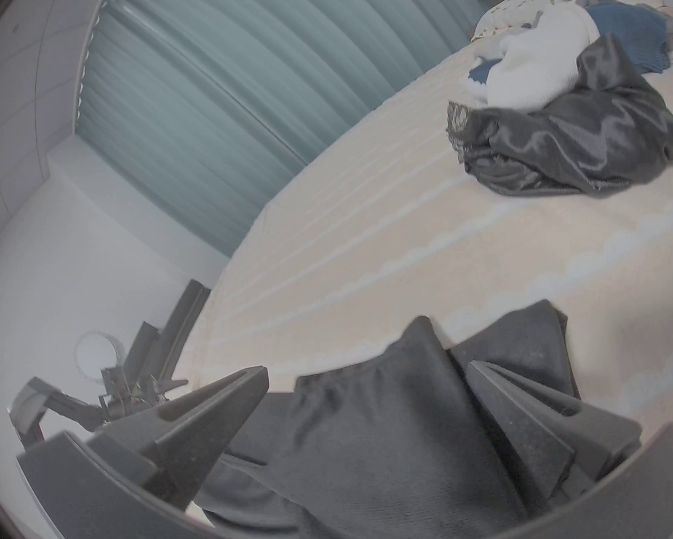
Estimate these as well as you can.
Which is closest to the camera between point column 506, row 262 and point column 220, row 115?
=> point column 506, row 262
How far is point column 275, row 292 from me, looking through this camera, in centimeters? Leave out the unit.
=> 41.1
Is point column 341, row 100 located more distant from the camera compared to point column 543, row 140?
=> Yes
